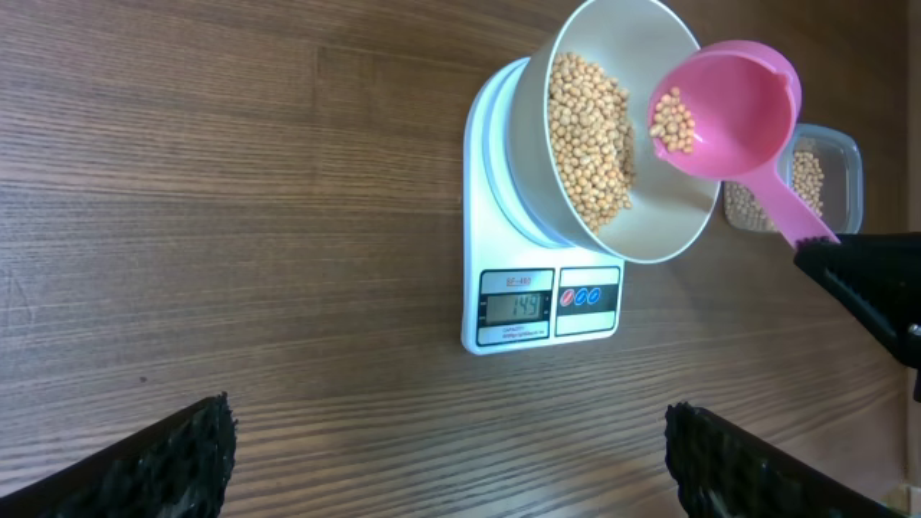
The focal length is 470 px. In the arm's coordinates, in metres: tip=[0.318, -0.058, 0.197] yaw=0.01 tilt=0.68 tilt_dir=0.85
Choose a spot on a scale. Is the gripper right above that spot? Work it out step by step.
Scale: at (541, 285)
Spot straight below the gripper: (292, 323)
Gap right in the picture ≈ 0.175 m
Gap up in the picture ≈ 0.023 m
Picture right, in the arm's axes = (cos(yaw), sin(yaw)) = (cos(0.01), sin(0.01)) = (1.000, 0.010)
Picture up, in the arm's axes = (-sin(yaw), cos(yaw)) = (-0.010, 1.000)
Move = gap right * picture right + gap up * picture up = 0.175 * (1.000, 0.010) + 0.023 * (-0.010, 1.000) = (0.175, 0.025) m
New position = tip + move = (0.318, -0.058) + (0.175, 0.025) = (0.493, -0.033) m
Length of the move = sqrt(0.175^2 + 0.025^2) = 0.177 m
Lined up (within 0.02 m)? 0.177 >= 0.02, so no
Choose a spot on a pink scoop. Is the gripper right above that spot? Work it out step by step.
Pink scoop: at (737, 79)
Spot straight below the gripper: (292, 323)
Gap right in the picture ≈ 0.195 m
Gap up in the picture ≈ 0.134 m
Picture right, in the arm's axes = (cos(yaw), sin(yaw)) = (cos(0.01), sin(0.01)) = (1.000, 0.010)
Picture up, in the arm's axes = (-sin(yaw), cos(yaw)) = (-0.010, 1.000)
Move = gap right * picture right + gap up * picture up = 0.195 * (1.000, 0.010) + 0.134 * (-0.010, 1.000) = (0.194, 0.136) m
New position = tip + move = (0.318, -0.058) + (0.194, 0.136) = (0.512, 0.078) m
Length of the move = sqrt(0.194^2 + 0.136^2) = 0.237 m
Lined up (within 0.02 m)? 0.237 >= 0.02, so no
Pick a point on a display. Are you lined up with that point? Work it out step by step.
Display: at (510, 308)
Spot straight below the gripper: (292, 323)
Gap right in the picture ≈ 0.148 m
Gap up in the picture ≈ 0.007 m
Picture right, in the arm's axes = (cos(yaw), sin(yaw)) = (cos(0.01), sin(0.01)) = (1.000, 0.010)
Picture up, in the arm's axes = (-sin(yaw), cos(yaw)) = (-0.010, 1.000)
Move = gap right * picture right + gap up * picture up = 0.148 * (1.000, 0.010) + 0.007 * (-0.010, 1.000) = (0.148, 0.008) m
New position = tip + move = (0.318, -0.058) + (0.148, 0.008) = (0.466, -0.050) m
Length of the move = sqrt(0.148^2 + 0.008^2) = 0.148 m
Lined up (within 0.02 m)? 0.148 >= 0.02, so no
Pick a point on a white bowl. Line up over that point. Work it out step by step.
White bowl: at (628, 35)
Spot straight below the gripper: (292, 323)
Gap right in the picture ≈ 0.201 m
Gap up in the picture ≈ 0.195 m
Picture right, in the arm's axes = (cos(yaw), sin(yaw)) = (cos(0.01), sin(0.01)) = (1.000, 0.010)
Picture up, in the arm's axes = (-sin(yaw), cos(yaw)) = (-0.010, 1.000)
Move = gap right * picture right + gap up * picture up = 0.201 * (1.000, 0.010) + 0.195 * (-0.010, 1.000) = (0.199, 0.197) m
New position = tip + move = (0.318, -0.058) + (0.199, 0.197) = (0.517, 0.139) m
Length of the move = sqrt(0.199^2 + 0.197^2) = 0.280 m
Lined up already (within 0.02 m)? 0.280 >= 0.02, so no
